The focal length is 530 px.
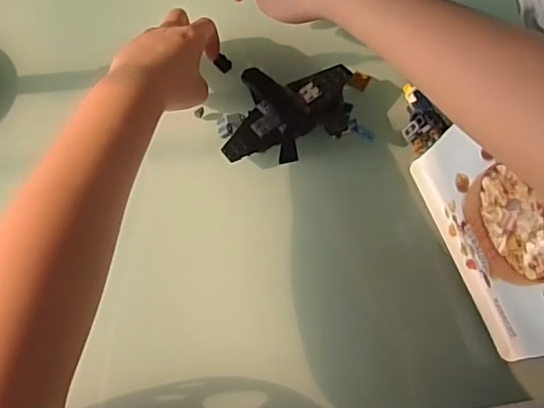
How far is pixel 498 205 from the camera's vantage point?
0.366 metres

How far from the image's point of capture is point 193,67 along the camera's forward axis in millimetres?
393

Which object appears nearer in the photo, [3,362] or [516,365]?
[3,362]

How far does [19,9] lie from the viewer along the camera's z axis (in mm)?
526

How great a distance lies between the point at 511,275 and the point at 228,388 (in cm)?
21.5

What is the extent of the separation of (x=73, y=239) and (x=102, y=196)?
3.5 cm

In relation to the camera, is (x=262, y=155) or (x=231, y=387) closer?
(x=231, y=387)

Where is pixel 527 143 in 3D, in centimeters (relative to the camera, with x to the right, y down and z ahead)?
(11.9, -2.8, 25.0)

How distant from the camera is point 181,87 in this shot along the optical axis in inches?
14.87

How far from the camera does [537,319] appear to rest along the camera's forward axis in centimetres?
35.3

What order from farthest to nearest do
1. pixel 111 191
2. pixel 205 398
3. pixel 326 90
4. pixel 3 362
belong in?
1. pixel 326 90
2. pixel 205 398
3. pixel 111 191
4. pixel 3 362

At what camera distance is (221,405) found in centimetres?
38.1

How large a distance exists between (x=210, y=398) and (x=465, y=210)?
0.233m

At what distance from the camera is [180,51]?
37.5cm

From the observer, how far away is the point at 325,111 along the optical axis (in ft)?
1.413

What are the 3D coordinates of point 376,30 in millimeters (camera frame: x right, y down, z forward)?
(62, -103, 313)

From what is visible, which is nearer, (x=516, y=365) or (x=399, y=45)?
(x=399, y=45)

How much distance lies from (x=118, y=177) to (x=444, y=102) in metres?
0.188

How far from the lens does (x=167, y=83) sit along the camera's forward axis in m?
0.358

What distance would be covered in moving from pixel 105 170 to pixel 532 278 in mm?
278

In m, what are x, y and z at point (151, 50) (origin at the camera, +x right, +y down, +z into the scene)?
(-0.086, -0.110, 0.373)

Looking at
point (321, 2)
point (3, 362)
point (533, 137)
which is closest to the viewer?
point (3, 362)

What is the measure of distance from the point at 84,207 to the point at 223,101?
22.2 cm
